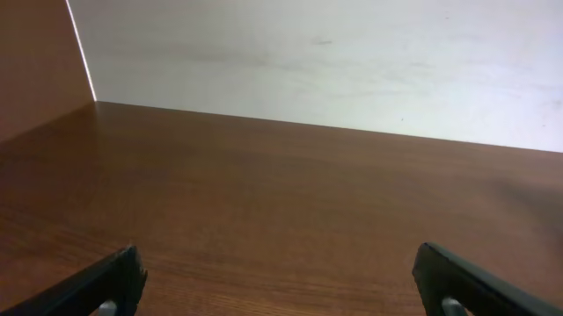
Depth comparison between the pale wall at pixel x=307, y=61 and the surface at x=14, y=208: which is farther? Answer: Comparing the surface at x=14, y=208 and the pale wall at pixel x=307, y=61, the more distant object is the pale wall at pixel x=307, y=61.
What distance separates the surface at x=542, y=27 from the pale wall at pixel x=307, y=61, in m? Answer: A string stretched from the surface at x=542, y=27 to the pale wall at pixel x=307, y=61 would measure 0.398 m.
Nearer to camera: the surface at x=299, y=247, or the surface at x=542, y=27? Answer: Comparing how far the surface at x=299, y=247 and the surface at x=542, y=27 are from the camera, the nearer is the surface at x=299, y=247.
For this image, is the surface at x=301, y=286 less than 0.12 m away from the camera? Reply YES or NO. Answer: NO
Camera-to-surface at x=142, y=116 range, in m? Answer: The camera's distance to the surface at x=142, y=116 comes out to 0.621 m.
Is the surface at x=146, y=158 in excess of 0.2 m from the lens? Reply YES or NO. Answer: YES
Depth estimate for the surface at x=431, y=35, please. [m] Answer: The camera is separated from the surface at x=431, y=35 by 0.508 m.
